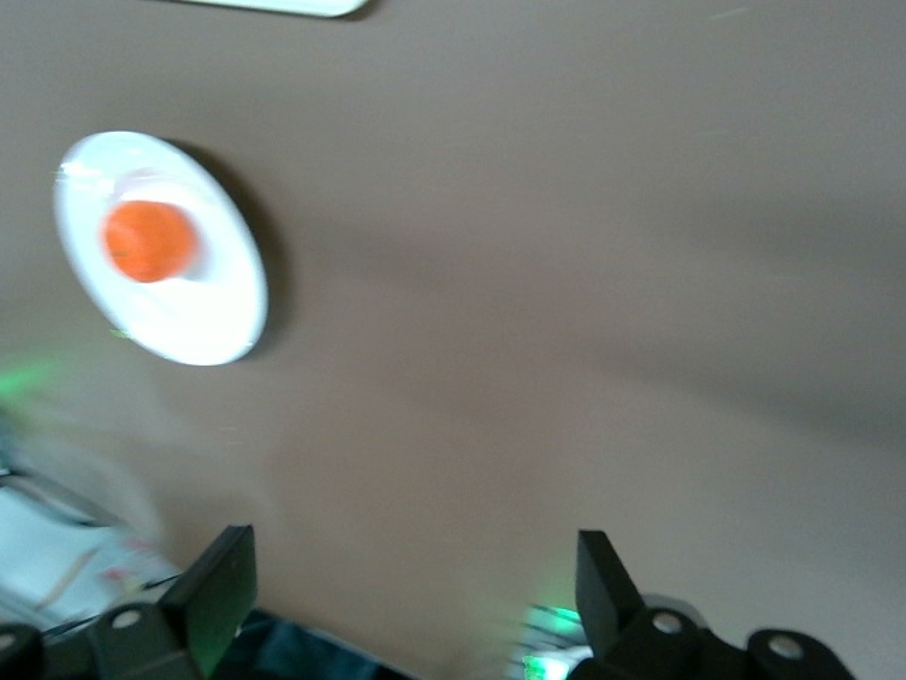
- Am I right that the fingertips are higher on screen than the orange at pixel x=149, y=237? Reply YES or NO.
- NO
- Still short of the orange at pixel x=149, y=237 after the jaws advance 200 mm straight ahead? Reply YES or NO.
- YES
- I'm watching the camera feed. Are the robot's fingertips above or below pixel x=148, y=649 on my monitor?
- Above
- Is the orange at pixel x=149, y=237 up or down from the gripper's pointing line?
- Up
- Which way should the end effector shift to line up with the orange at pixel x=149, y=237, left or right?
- Left
